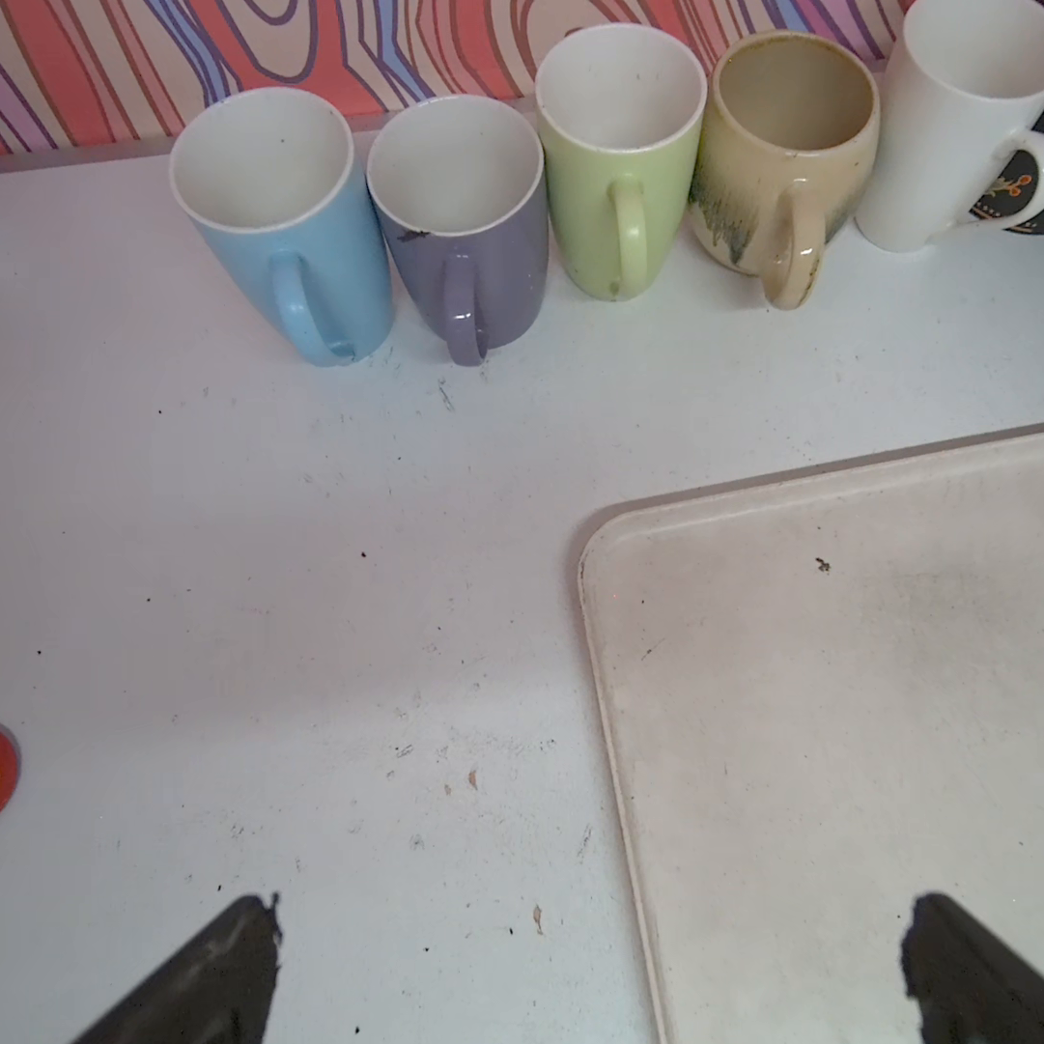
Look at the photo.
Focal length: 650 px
Looking at this image, is the tan mug seen at (x=794, y=114) placed to the right or the left of the white mug seen at (x=962, y=45)?
left

For a robot that picked up the tan mug seen at (x=794, y=114), which way would it carry it to reach the green mug seen at (x=620, y=82), left or right in the frame?
left

In the photo, does the white mug seen at (x=962, y=45) lie right or left of the grey-purple mug seen at (x=453, y=162)?
right

Is the width of the grey-purple mug seen at (x=453, y=162) shorter than 4 cm? Yes or no?
no

